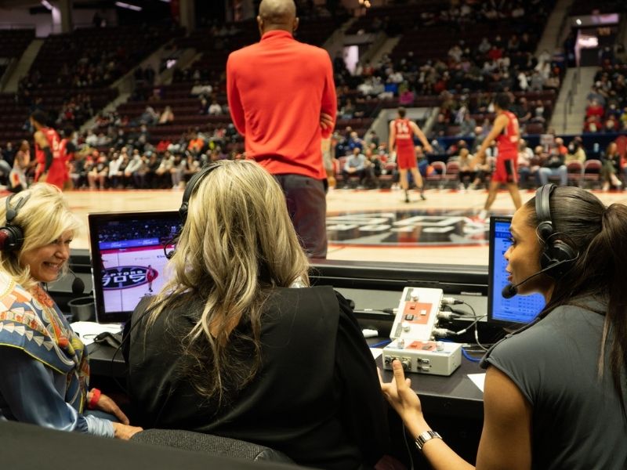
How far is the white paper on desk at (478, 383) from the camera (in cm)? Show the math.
Endpoints: (481, 373), (481, 392)
Real size ≈ 5.7 cm
Apparent size = 392 - 373 = 19 px
Focal length ≈ 710 px
Depth = focal length × real size / apparent size = 710 × 5.7 / 19 = 213.0 cm
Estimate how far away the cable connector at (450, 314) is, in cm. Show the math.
Endpoints: (438, 314), (460, 316)
Real size ≈ 7.7 cm
Apparent size = √((460 - 438)² + (316 - 314)²) = 22 px
Depth = focal length × real size / apparent size = 710 × 7.7 / 22 = 248.5 cm
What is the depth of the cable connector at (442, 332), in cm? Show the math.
Endpoints: (432, 332), (455, 334)
Real size ≈ 7.7 cm
Apparent size = √((455 - 432)² + (334 - 332)²) = 23 px
Depth = focal length × real size / apparent size = 710 × 7.7 / 23 = 237.7 cm
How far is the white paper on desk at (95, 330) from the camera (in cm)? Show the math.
Endpoints: (71, 326), (122, 326)
Real size ≈ 20.9 cm
Apparent size = 122 - 71 = 51 px
Depth = focal length × real size / apparent size = 710 × 20.9 / 51 = 291.0 cm
